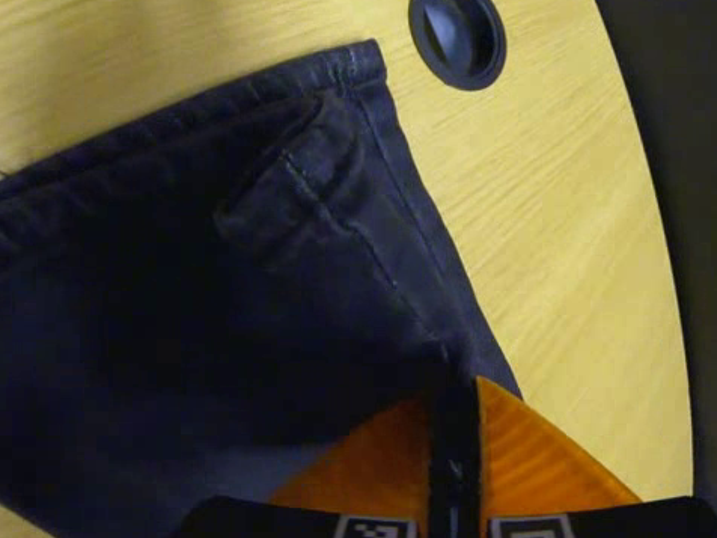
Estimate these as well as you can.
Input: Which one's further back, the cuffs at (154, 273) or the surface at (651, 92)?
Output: The surface at (651, 92), I'd say.
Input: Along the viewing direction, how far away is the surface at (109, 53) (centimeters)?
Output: The surface at (109, 53) sits about 9.9 centimeters away.
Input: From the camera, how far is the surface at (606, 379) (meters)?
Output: 0.253 meters.
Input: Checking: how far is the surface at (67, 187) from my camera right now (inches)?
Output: Maybe 4.0 inches.
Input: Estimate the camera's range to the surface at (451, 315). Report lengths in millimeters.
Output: Looks like 160 millimeters.
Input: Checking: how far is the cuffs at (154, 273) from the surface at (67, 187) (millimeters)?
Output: I get 33 millimeters.
